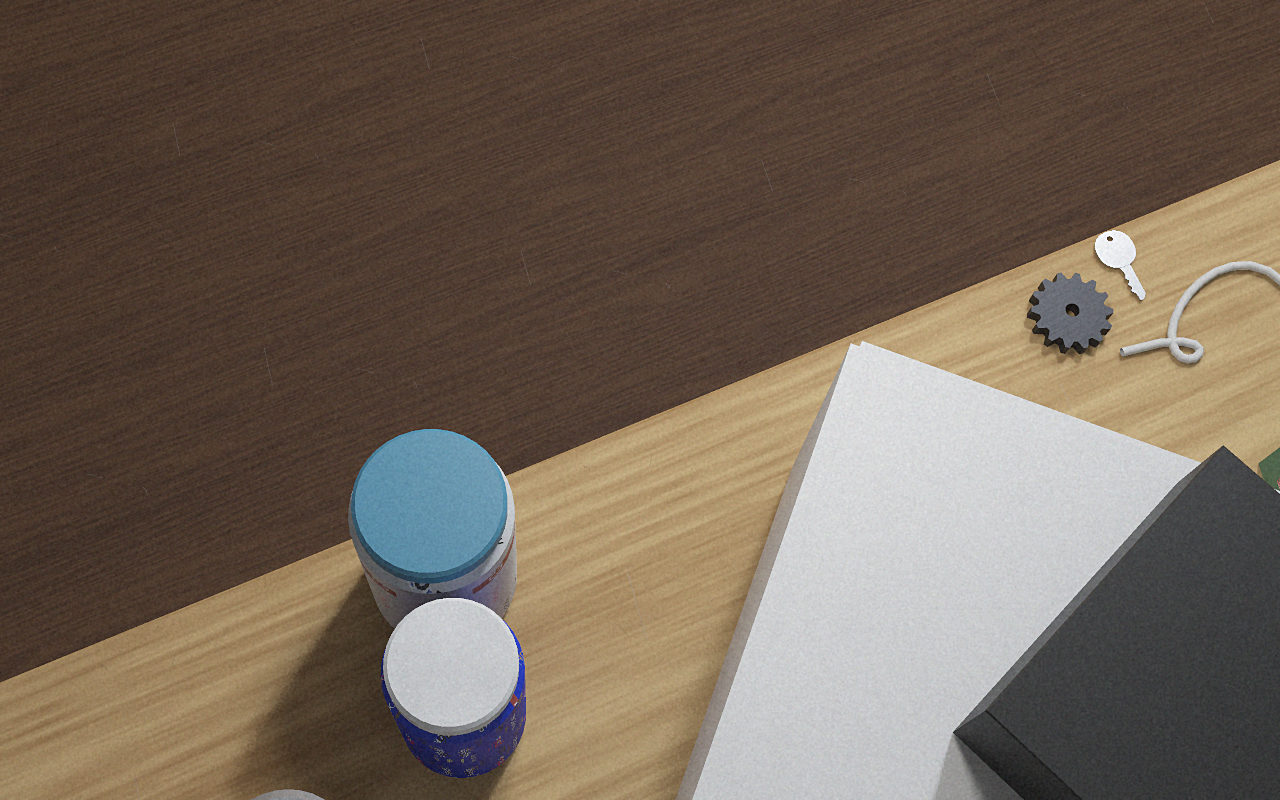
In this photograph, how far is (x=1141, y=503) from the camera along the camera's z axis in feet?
2.509

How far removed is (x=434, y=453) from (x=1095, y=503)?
0.317 meters

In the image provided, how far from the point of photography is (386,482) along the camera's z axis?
787mm

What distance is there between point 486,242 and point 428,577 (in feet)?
3.803

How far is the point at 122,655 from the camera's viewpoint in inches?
35.37

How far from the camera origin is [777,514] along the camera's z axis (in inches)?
36.28

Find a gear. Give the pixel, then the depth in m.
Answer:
[1064, 324], 0.994 m

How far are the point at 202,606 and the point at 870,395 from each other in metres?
0.399

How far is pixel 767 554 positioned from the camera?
857 millimetres

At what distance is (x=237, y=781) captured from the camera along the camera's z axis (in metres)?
0.878

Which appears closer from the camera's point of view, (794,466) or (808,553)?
(808,553)

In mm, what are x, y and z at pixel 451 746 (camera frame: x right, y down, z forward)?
(-90, 166, 776)

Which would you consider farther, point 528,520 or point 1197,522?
point 528,520

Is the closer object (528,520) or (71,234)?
(528,520)

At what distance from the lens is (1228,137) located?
201.1 cm

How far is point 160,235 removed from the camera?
187.6 centimetres

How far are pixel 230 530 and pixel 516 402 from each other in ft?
1.124

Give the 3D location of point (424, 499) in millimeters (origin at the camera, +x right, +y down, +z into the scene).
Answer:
(-104, 48, 785)
